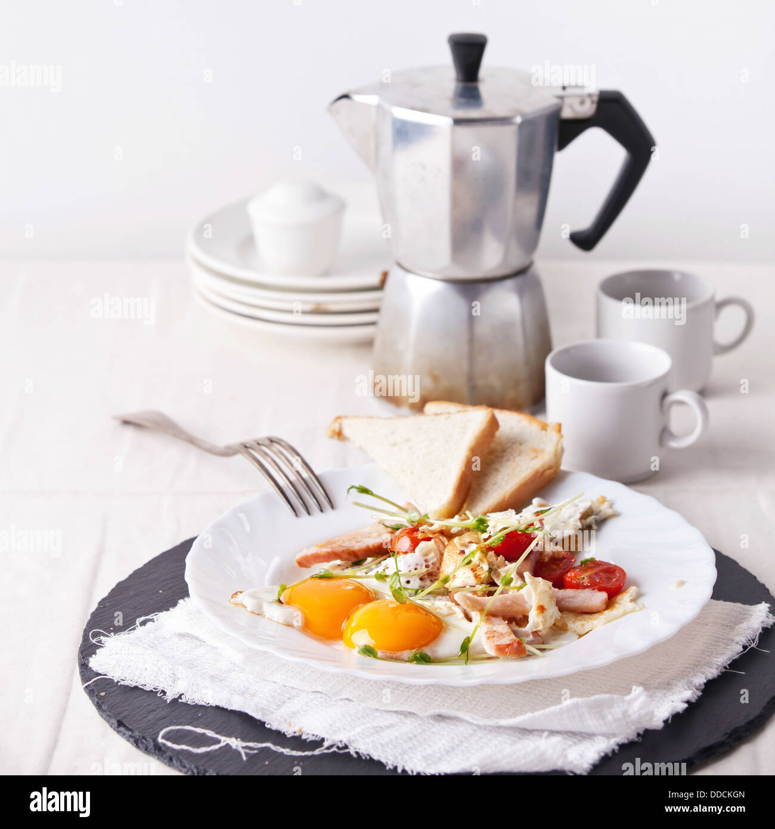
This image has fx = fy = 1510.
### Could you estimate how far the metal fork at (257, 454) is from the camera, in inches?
Approx. 32.1 inches

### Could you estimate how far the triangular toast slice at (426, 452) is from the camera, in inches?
Approx. 31.7 inches

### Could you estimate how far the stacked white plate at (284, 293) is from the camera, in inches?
Approx. 37.0 inches

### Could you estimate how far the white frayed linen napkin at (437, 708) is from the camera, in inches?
Approx. 25.2 inches

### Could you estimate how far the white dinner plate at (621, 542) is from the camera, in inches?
Approx. 28.6 inches

